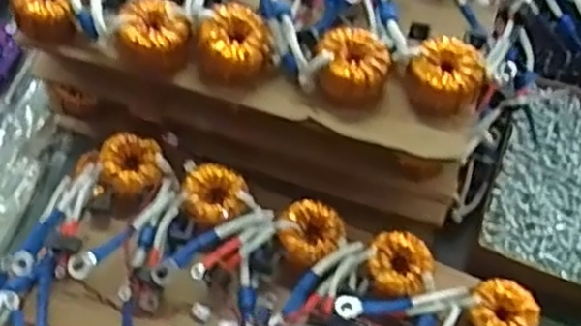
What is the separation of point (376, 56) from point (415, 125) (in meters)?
0.07

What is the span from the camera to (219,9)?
1.970ft

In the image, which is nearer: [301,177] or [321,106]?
[321,106]

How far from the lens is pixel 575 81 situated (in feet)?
2.54

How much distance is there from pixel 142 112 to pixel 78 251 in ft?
0.46

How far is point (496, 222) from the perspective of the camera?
2.196ft

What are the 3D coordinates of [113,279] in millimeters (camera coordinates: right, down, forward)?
(-146, 96, 599)

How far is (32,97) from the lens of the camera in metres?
0.78

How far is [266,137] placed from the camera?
0.66m

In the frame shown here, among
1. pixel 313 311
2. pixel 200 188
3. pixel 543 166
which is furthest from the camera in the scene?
pixel 543 166

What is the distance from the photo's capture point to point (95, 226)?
638 mm

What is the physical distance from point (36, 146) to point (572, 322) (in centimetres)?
54.8

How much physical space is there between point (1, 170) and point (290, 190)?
292mm

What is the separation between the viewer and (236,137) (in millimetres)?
668

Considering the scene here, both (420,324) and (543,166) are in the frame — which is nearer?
(420,324)

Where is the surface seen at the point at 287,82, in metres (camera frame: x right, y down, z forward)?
(-0.003, -0.067, 0.615)

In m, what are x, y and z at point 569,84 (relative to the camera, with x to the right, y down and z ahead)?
(0.290, -0.081, 0.754)

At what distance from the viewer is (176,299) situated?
0.61 metres

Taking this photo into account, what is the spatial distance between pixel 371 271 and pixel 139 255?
0.19m

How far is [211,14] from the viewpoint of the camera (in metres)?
0.59

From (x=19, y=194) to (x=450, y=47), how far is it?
1.425 feet

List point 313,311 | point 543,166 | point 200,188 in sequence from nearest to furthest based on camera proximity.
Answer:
point 313,311
point 200,188
point 543,166

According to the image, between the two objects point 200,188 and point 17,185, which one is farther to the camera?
point 17,185
